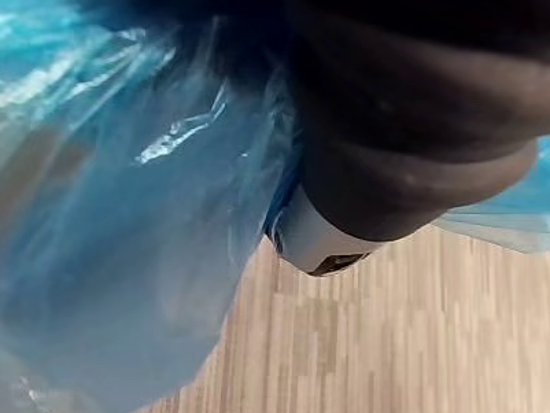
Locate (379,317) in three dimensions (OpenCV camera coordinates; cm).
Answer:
(30.4, 32.5, 120.2)

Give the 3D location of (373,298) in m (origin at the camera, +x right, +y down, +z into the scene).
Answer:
(0.286, 0.266, 1.191)

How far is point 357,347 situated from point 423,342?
392 millimetres

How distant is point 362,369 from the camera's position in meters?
1.125

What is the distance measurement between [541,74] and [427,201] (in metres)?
0.026

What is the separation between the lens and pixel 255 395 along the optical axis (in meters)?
0.861

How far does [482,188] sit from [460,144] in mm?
12

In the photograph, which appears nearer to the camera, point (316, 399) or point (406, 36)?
point (406, 36)

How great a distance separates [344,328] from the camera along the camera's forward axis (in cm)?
108.3

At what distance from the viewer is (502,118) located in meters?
0.051

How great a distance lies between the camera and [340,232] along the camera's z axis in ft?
0.289

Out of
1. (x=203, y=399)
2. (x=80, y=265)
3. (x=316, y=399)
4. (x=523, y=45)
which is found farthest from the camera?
(x=316, y=399)

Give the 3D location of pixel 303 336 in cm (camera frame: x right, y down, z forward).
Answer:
(6.7, 30.2, 96.8)

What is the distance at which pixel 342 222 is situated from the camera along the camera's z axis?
84 mm

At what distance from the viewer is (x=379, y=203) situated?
7.4 cm

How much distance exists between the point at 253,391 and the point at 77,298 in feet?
2.752

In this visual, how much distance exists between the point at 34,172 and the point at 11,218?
0.43 inches

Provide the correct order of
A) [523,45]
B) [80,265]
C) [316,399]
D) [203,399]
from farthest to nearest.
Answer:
1. [316,399]
2. [203,399]
3. [80,265]
4. [523,45]

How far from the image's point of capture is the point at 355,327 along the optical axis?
44.06 inches

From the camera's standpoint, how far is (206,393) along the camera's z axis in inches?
30.84

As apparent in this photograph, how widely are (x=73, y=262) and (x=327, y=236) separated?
55mm

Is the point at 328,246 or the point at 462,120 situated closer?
the point at 462,120
